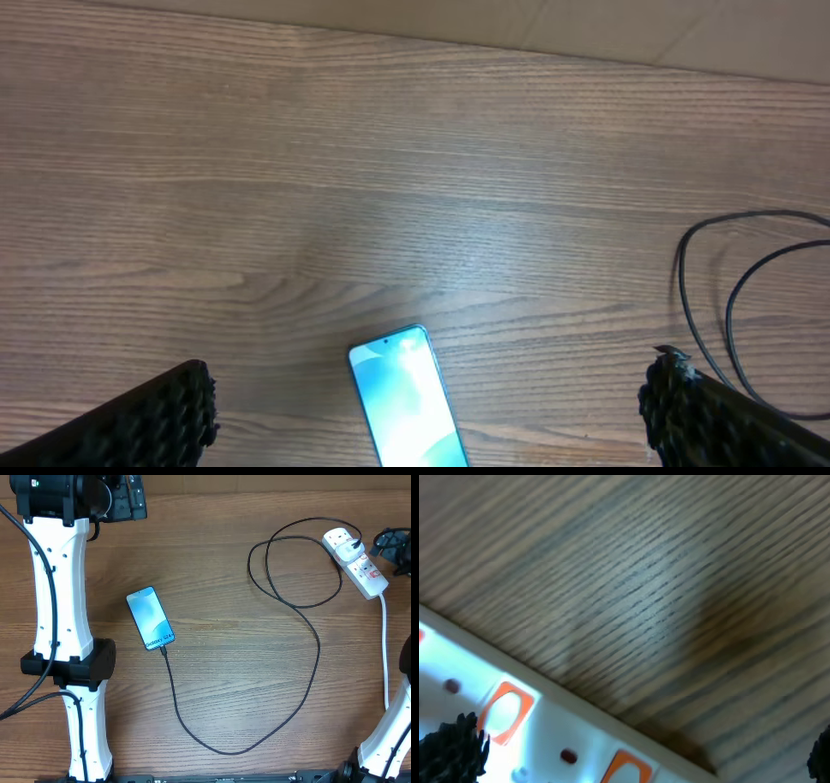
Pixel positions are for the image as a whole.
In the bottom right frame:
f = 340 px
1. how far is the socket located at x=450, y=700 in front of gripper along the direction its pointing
1.4 inches in the pointing direction.
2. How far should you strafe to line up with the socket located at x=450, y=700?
3.2 inches to the left, more or less.
